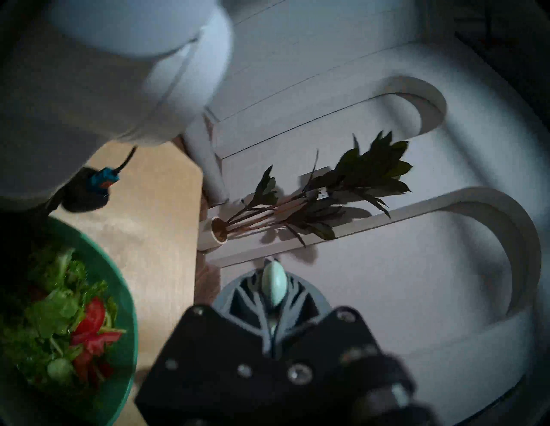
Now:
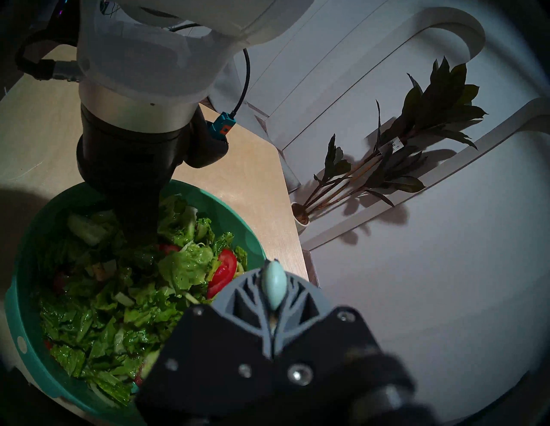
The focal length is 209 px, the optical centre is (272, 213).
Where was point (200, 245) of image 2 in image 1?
[67, 294]
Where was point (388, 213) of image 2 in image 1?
[299, 250]
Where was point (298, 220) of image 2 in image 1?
[215, 236]
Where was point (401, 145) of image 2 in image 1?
[326, 195]
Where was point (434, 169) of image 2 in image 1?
[347, 224]
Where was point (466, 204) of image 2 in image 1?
[368, 261]
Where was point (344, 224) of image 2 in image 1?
[258, 251]
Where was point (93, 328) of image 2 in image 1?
out of view
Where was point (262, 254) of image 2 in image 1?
[132, 313]
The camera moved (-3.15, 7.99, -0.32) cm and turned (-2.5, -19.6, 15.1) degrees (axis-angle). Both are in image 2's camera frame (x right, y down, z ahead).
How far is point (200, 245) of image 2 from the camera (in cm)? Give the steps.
Match in image 1: (67, 294)
Lens distortion: too large to triangulate
Estimated depth ≈ 24.0 cm
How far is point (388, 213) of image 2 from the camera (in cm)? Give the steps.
Match in image 1: (299, 250)
Lens distortion: small
Corrected for the turn = (299, 250) rotated by (2.5, 19.6, -15.1) degrees = (386, 225)
Parallax in y = 225 − 213 = 12 px
Pixels from centre = 225 − 213 = 12 px
Depth = (focal length × move down − pixels from centre × move ahead) / parallax = (209 × 7.99 − 12 × (-0.32)) / 12 = (1669.91 − (-3.84)) / 12 = 1673.75 / 12 = 139.5 cm
